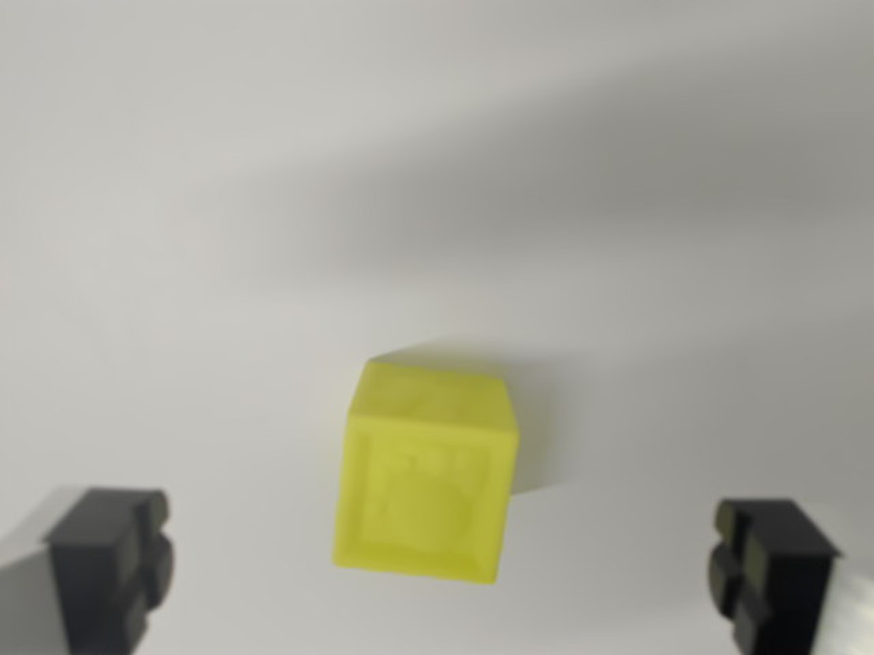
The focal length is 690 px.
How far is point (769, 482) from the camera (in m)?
0.274
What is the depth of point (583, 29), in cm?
23.1
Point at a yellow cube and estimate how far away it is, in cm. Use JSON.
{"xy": [432, 435], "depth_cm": 21.5}
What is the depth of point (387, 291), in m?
0.254
